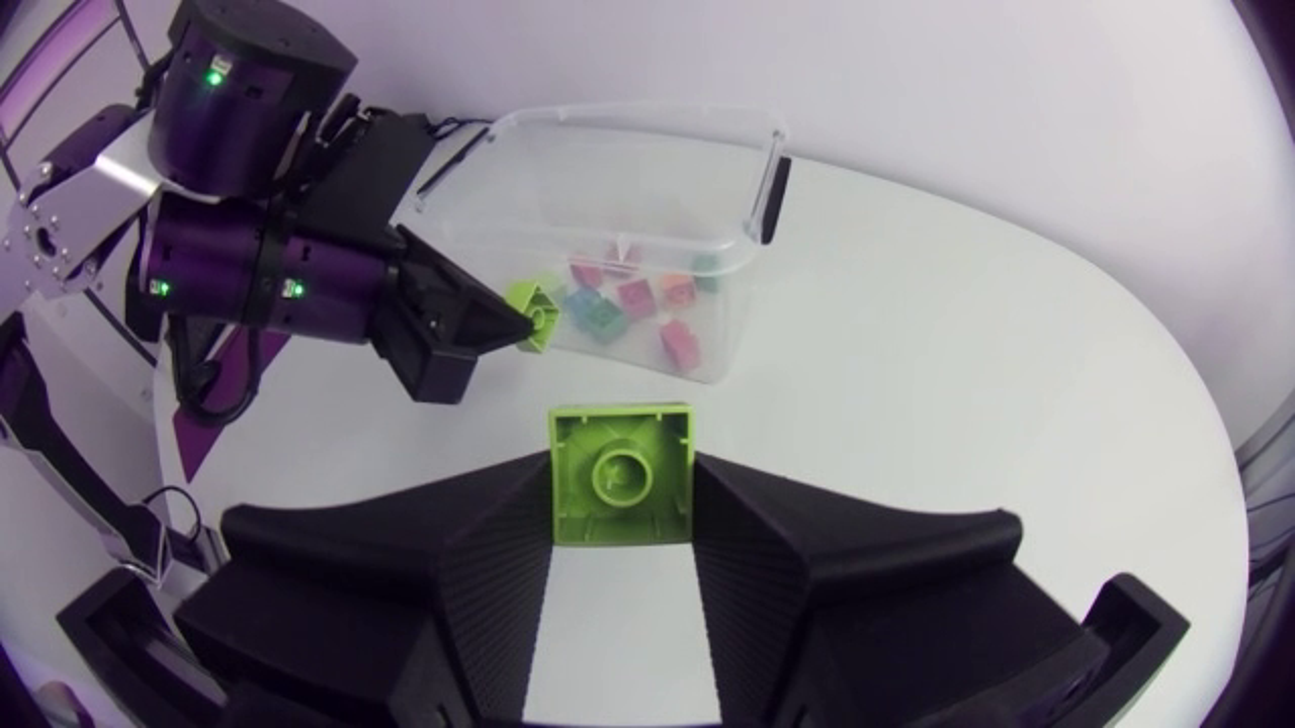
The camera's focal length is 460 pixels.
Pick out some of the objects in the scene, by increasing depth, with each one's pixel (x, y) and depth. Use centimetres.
1. pink toy block: [620, 265]; 28.4 cm
2. pink toy block: [678, 288]; 28.6 cm
3. pink toy block: [585, 274]; 31.0 cm
4. pink toy block: [636, 298]; 31.5 cm
5. pink toy block: [678, 340]; 34.9 cm
6. clear plastic container: [644, 225]; 46.7 cm

